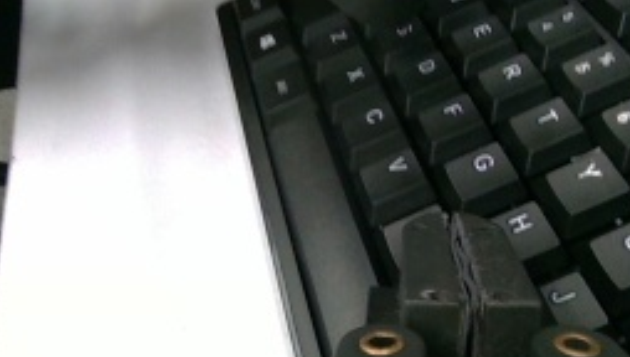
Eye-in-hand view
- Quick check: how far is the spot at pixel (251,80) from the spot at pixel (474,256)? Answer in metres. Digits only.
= 0.121
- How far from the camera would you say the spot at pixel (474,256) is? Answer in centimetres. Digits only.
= 7.7
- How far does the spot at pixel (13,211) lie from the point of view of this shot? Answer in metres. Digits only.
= 0.202
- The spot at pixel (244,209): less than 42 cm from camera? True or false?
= true
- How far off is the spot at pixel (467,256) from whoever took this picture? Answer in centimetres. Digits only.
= 7.8
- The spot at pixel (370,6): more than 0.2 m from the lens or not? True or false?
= false
